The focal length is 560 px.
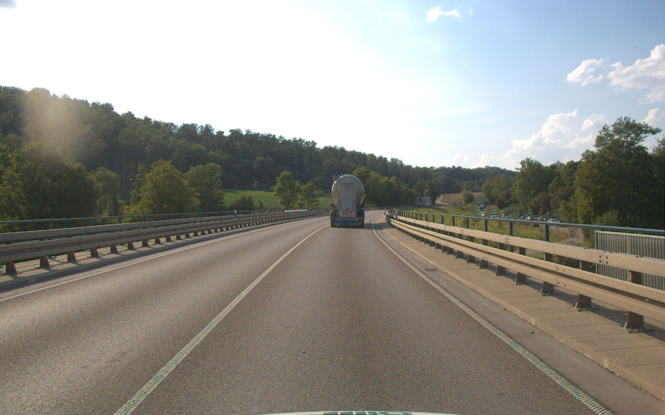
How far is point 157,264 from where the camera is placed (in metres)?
13.0

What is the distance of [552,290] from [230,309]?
4.80 metres

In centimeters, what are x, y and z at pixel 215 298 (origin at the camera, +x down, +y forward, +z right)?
(135, 838, -183)

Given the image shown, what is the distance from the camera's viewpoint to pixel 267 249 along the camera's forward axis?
1712 centimetres

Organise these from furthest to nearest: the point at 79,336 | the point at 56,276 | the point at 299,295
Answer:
the point at 56,276, the point at 299,295, the point at 79,336

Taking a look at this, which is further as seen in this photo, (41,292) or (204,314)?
(41,292)

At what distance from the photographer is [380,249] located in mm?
17880

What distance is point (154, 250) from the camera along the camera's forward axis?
16.5m

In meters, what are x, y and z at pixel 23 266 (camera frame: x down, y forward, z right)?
(1.25, 11.61, -6.52)

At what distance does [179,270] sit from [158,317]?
15.6 feet

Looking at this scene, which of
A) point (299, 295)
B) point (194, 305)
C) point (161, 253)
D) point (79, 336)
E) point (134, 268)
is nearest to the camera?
point (79, 336)

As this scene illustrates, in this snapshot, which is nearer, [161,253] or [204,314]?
[204,314]

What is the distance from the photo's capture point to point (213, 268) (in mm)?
12288

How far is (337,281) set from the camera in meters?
10.3

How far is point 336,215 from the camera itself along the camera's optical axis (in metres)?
40.8

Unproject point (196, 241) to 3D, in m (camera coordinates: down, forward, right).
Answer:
(1.31, 20.69, -5.22)

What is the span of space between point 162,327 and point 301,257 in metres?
8.66

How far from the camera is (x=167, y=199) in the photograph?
7546 centimetres

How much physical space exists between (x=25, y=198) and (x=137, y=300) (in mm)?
47747

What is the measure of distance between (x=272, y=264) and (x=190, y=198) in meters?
66.7

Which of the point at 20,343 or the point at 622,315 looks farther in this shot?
the point at 622,315

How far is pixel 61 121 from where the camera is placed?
70957mm

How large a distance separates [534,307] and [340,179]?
33749mm
